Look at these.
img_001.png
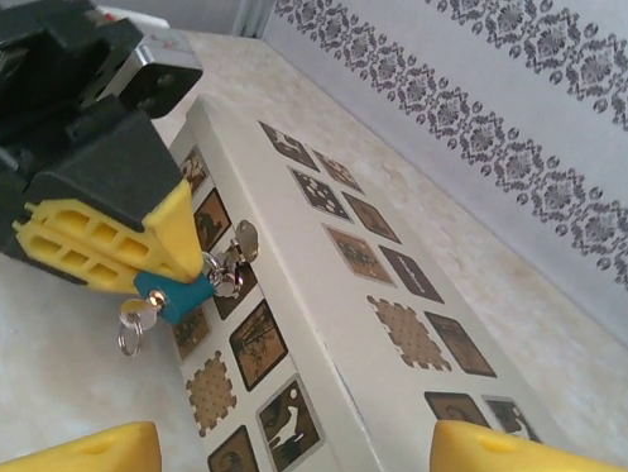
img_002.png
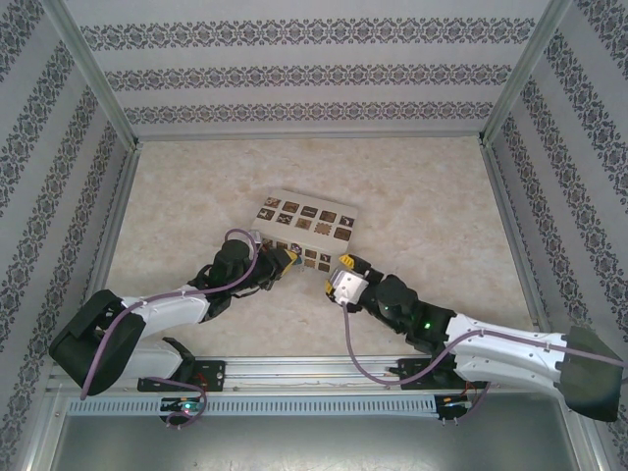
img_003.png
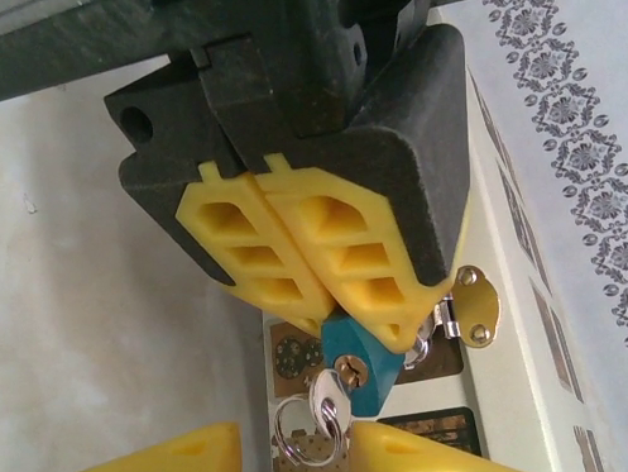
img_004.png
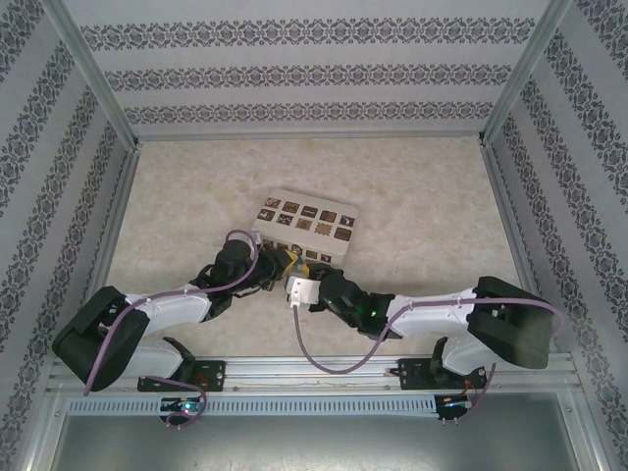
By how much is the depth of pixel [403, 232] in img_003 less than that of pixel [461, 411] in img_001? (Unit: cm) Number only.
12.8
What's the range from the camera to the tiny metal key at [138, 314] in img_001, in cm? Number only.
18.5
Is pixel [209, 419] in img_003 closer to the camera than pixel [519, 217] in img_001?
Yep.
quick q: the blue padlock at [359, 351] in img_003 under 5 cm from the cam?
Nope.
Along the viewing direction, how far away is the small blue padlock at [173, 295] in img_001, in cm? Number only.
19.3
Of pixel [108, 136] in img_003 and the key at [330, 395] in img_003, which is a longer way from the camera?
pixel [108, 136] in img_003
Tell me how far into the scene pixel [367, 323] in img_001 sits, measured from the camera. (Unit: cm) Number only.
21.4
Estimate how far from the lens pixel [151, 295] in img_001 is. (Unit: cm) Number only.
19.2
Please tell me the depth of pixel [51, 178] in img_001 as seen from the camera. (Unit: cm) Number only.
15.7
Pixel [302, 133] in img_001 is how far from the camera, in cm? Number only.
62.4
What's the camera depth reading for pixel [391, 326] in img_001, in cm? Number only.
22.6
